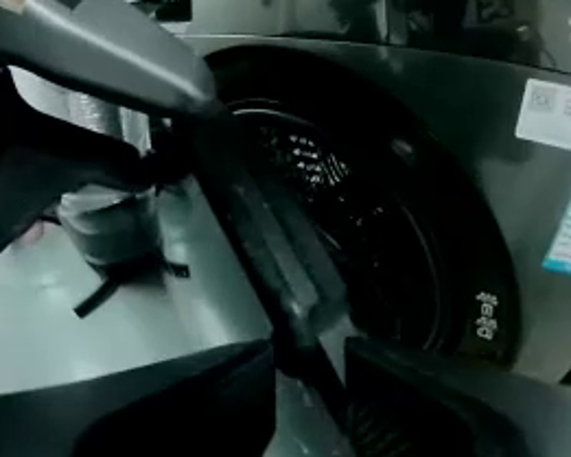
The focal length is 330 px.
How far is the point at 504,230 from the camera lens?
181 millimetres

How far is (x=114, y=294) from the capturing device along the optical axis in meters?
0.97

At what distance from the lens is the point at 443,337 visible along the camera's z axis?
0.28 metres

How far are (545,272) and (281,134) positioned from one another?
0.23 metres

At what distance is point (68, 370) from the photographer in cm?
83.9

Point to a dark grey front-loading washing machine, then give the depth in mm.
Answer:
(491, 16), 129 mm

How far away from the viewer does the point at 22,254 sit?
1.15 meters

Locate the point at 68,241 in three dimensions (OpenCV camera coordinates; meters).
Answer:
(-0.814, 0.070, 1.156)

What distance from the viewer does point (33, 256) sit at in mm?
1132

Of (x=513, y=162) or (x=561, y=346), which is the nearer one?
(x=513, y=162)

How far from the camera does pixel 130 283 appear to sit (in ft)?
3.24

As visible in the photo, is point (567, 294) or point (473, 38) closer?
point (473, 38)

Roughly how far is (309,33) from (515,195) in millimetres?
170

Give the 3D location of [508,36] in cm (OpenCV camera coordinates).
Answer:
(11.4, -9.6, 12.9)

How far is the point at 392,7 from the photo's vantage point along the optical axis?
157 mm

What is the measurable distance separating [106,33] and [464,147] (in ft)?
0.61

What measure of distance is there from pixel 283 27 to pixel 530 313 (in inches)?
10.69

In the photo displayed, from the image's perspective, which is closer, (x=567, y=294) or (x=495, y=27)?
(x=495, y=27)
